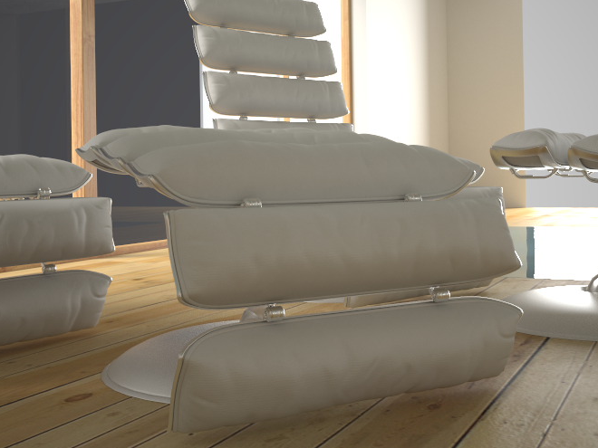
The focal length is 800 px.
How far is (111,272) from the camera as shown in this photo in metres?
2.95

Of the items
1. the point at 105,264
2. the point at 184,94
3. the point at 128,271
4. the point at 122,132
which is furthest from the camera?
the point at 184,94

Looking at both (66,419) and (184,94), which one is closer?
(66,419)

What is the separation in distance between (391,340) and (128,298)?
1.33m

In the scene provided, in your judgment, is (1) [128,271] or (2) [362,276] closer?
(2) [362,276]

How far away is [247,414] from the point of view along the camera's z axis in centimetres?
105

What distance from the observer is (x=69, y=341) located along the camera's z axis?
1727mm

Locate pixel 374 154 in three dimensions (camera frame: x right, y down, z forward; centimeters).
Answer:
(12, -11, 127)

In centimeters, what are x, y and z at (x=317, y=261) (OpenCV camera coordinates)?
(2, 5, 107)

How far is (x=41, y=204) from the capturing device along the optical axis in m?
1.63

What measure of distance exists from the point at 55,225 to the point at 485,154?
21.2 ft

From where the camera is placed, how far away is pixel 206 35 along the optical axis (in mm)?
2477

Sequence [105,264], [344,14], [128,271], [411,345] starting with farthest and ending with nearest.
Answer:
[344,14] > [105,264] > [128,271] > [411,345]

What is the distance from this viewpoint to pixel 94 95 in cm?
345

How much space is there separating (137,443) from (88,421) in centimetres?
14

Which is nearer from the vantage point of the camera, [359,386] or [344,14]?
[359,386]

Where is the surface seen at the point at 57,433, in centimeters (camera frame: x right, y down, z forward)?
(-32, 28, 111)

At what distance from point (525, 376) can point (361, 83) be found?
4749mm

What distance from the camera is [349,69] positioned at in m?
5.91

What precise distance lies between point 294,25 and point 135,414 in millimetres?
1846

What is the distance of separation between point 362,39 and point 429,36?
158 cm

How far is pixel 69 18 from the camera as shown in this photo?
3333 mm

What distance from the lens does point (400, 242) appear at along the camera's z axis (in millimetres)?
1137
